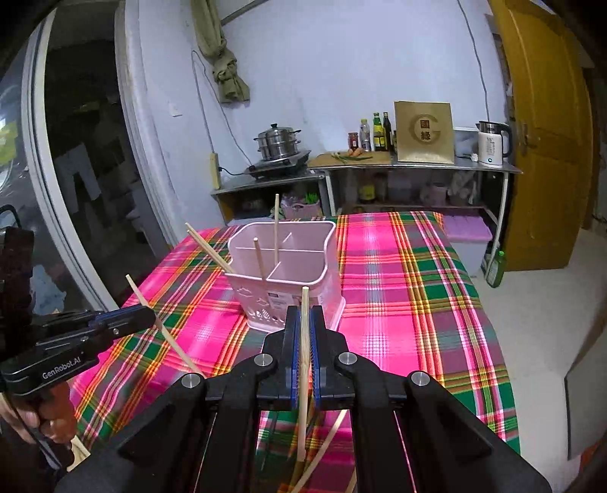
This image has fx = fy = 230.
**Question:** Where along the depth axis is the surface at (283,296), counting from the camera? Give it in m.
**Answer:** Depth: 0.285 m.

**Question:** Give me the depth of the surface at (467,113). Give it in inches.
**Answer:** It's 39.8 in away.

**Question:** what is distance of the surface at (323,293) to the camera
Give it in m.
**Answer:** Estimated at 0.274 m.

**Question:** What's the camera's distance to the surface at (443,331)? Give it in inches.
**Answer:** About 10.6 in.

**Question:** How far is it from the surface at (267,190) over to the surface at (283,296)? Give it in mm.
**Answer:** They're about 1286 mm apart.

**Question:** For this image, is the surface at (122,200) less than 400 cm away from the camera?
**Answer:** yes

